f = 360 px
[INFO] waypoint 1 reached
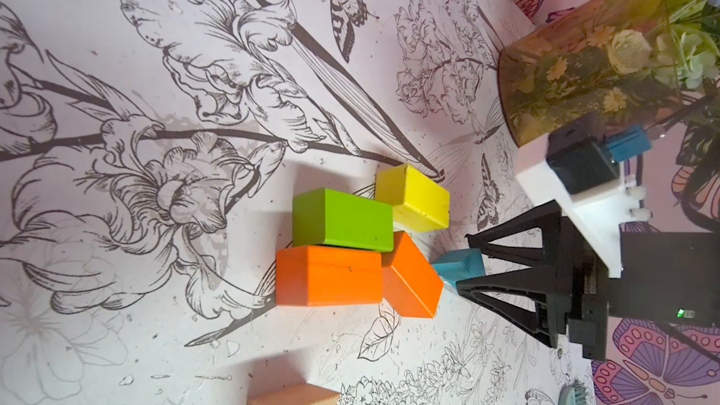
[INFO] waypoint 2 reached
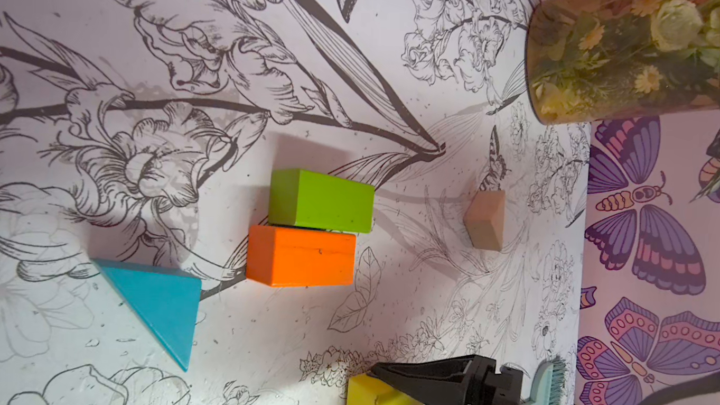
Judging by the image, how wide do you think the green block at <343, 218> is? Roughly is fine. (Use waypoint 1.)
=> The physical width of the green block at <343, 218> comes out to 0.03 meters.
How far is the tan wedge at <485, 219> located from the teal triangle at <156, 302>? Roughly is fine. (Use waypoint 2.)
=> Measured point to point, the tan wedge at <485, 219> and the teal triangle at <156, 302> are 0.30 meters apart.
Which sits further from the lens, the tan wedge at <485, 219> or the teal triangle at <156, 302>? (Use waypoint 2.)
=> As for the teal triangle at <156, 302> and the tan wedge at <485, 219>, the farther away is the tan wedge.
